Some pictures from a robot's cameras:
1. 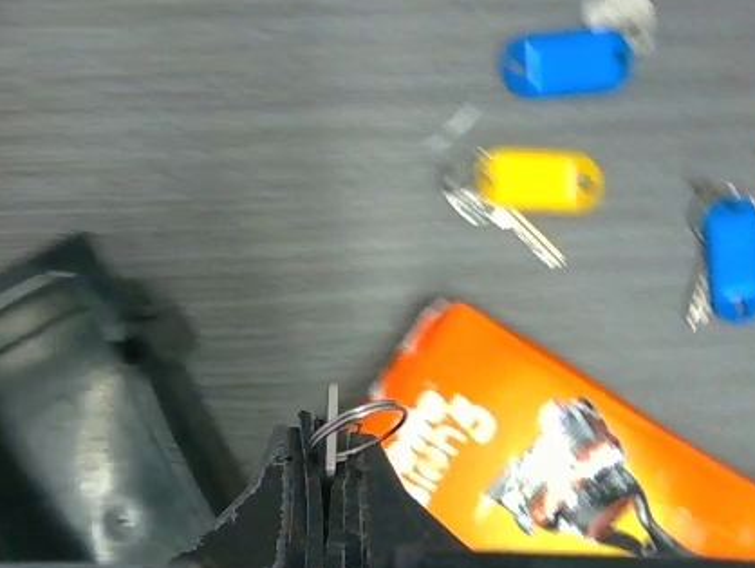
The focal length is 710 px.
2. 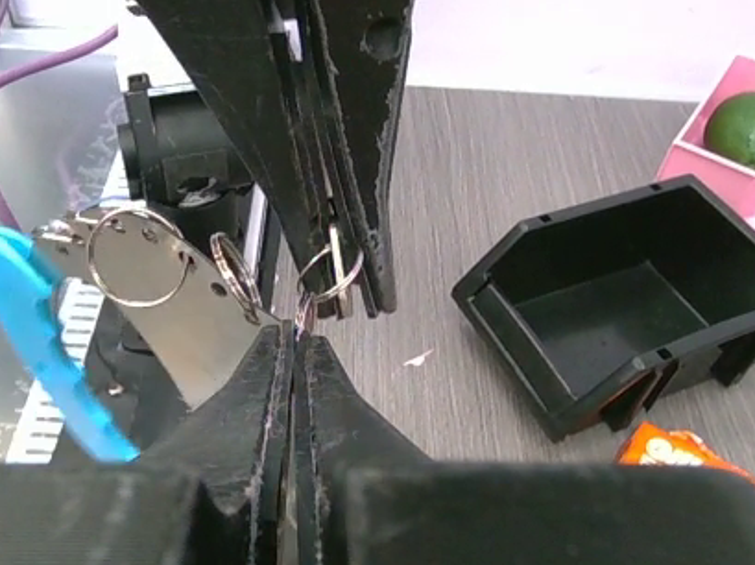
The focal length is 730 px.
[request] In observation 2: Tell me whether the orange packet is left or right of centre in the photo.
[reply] right
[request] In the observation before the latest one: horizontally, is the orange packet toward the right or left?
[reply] right
